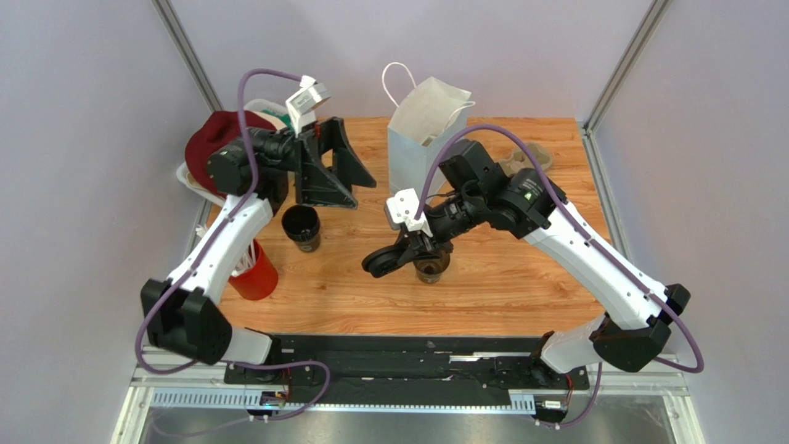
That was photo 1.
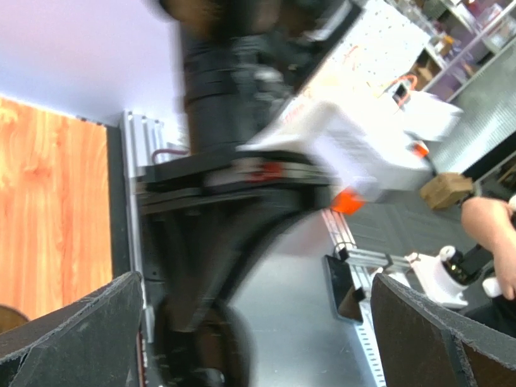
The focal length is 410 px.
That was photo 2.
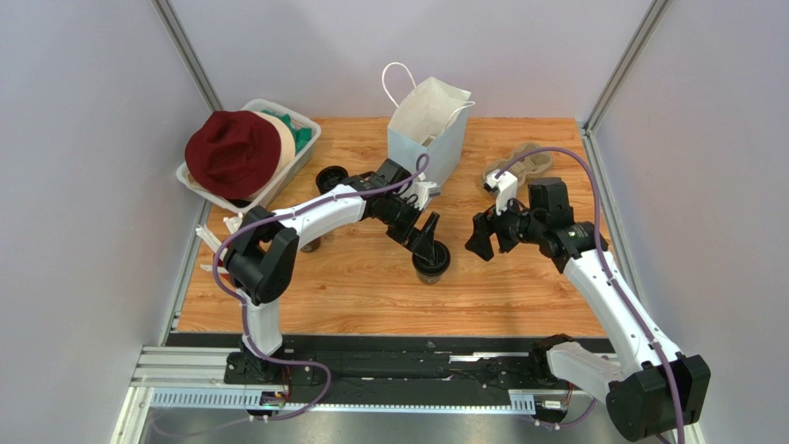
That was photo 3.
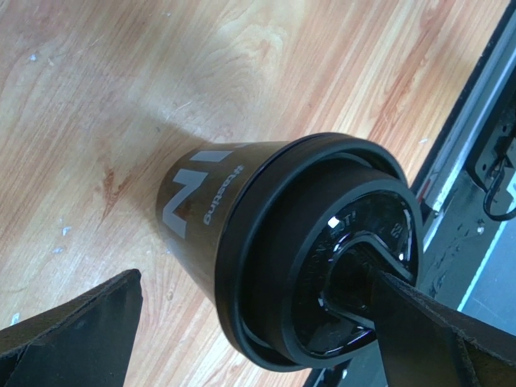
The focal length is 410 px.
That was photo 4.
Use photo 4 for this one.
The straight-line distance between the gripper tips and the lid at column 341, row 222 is 41 mm.
